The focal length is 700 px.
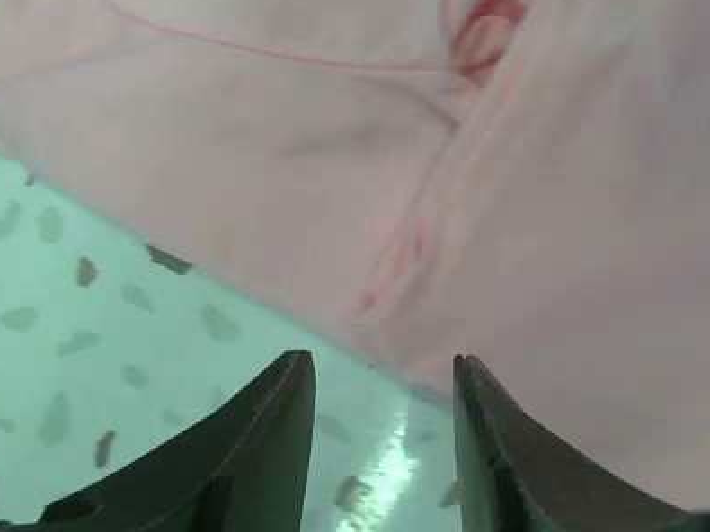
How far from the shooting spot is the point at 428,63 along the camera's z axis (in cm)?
24.2

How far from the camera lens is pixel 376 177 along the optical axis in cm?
24.5

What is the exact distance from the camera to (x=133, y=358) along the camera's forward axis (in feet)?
0.862

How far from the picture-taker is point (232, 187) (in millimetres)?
258

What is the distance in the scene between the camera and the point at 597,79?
229 millimetres

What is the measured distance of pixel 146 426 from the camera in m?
0.260

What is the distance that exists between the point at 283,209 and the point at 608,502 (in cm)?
19.3

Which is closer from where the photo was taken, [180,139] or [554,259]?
[554,259]

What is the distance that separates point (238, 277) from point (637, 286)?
5.42 inches

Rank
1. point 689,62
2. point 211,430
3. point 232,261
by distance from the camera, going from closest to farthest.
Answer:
point 211,430 → point 689,62 → point 232,261

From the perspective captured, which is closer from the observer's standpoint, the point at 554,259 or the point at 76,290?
the point at 554,259

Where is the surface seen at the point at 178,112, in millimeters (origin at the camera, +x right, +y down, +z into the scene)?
(-65, -57, 265)

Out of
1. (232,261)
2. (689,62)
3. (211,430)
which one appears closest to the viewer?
(211,430)

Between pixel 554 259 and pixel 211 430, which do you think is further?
pixel 554 259

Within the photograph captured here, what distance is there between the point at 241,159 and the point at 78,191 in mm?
66

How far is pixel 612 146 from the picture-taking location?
22.6 centimetres

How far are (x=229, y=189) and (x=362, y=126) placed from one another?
2.11 inches

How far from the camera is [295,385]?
127mm

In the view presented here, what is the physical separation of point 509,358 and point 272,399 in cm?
13.2

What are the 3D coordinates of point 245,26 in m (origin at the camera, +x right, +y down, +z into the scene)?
(-0.040, -0.089, 0.261)

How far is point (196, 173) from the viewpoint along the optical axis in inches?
10.31

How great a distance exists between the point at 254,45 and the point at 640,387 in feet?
0.594

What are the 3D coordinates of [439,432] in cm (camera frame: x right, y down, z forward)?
(2.9, 5.6, 23.5)
